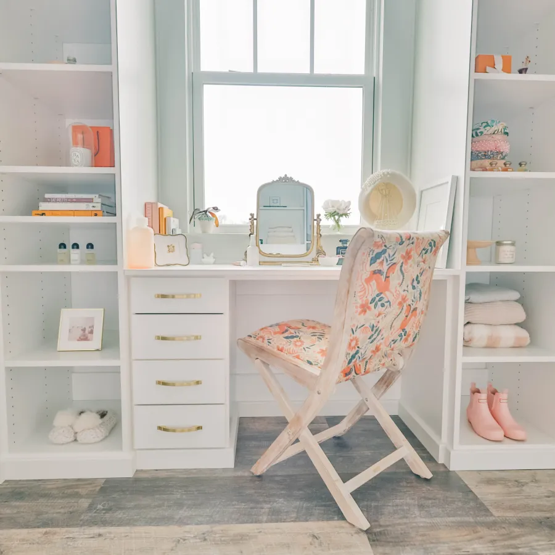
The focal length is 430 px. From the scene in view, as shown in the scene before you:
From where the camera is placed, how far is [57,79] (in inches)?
68.9

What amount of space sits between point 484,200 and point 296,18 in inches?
59.2

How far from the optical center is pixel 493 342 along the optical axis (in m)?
1.97

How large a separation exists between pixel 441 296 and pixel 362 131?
3.72ft

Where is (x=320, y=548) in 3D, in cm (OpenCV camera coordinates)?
(14, 87, 138)

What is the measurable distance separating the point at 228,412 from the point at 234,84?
180 centimetres

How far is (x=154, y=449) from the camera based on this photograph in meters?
1.86

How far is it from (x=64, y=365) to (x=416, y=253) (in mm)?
1441

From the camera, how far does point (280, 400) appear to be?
1698mm

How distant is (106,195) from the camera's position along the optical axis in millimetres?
2201

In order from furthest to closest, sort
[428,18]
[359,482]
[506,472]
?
[428,18] > [506,472] > [359,482]

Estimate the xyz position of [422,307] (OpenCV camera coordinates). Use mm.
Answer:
(537, 111, 1600)

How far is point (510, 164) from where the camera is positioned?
6.66 ft

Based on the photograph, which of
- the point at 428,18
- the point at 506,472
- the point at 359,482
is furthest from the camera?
the point at 428,18

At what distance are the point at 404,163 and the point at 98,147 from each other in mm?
1620

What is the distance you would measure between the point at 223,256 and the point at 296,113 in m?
0.95

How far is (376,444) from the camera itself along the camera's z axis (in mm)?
2092

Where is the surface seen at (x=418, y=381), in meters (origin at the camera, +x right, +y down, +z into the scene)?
(0.72, 0.53, 2.21)

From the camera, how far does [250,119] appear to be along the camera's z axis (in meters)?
2.52

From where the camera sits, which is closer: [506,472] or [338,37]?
[506,472]

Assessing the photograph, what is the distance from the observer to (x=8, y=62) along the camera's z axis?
1742 millimetres

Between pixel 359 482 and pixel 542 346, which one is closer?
pixel 359 482
